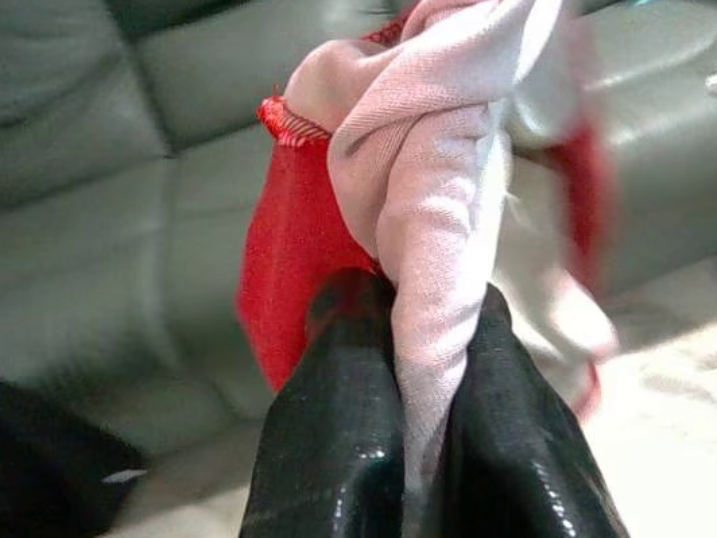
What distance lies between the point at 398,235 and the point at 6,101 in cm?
110.6

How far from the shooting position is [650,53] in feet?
3.062

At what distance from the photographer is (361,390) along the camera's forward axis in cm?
6.0

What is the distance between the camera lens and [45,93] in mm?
961

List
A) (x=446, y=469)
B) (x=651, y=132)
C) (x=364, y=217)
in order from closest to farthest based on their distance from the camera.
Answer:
(x=446, y=469), (x=364, y=217), (x=651, y=132)

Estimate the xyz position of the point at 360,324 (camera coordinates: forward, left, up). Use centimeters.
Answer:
(6.9, 0.0, -0.7)

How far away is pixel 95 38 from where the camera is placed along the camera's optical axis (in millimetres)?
984

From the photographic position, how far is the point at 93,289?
781 millimetres

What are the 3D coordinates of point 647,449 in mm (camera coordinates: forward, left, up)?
(854, -458, -286)

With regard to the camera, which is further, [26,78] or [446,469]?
[26,78]

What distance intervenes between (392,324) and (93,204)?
993mm

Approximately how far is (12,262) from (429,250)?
0.972 metres

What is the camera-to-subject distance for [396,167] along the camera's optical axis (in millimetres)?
73

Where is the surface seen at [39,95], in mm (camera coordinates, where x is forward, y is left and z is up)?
(958, 561, 306)

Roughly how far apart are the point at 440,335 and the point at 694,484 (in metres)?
0.950

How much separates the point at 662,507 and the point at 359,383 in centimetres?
93.0

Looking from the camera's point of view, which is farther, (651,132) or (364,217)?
(651,132)

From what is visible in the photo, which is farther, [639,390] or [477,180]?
[639,390]

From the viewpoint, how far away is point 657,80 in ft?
2.878

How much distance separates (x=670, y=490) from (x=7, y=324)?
1000 mm

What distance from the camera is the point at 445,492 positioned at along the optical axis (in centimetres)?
6.1

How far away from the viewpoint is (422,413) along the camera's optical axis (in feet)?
0.206

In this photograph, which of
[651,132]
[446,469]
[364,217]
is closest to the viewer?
[446,469]
